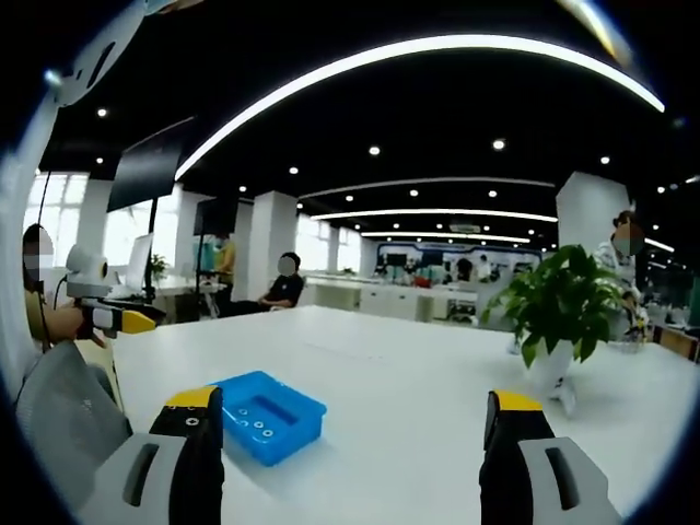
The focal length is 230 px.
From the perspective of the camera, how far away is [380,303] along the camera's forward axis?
293.0 centimetres

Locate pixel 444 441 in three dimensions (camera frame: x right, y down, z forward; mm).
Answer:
(139, 246, 272)

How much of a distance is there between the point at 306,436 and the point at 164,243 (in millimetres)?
4566

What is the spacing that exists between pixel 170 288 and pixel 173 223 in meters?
2.588

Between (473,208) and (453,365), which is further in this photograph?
(473,208)

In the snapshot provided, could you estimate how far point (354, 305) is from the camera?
166.49 inches

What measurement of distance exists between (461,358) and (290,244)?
427.0cm

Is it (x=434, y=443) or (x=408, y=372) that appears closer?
(x=434, y=443)

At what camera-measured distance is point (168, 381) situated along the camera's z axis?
0.333 meters

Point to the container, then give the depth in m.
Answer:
(268, 416), 0.315 m

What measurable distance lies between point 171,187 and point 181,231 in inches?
155.54

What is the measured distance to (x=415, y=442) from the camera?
10.95 inches

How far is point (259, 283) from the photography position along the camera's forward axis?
4.100m

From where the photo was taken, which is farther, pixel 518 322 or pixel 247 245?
pixel 247 245

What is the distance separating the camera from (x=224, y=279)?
7.824 feet

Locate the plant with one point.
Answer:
(563, 301)

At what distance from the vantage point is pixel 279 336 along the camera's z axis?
77.0 cm

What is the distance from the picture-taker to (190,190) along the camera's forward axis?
3.513m

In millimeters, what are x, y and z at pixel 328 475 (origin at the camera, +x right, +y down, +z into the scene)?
(-31, 239, 209)
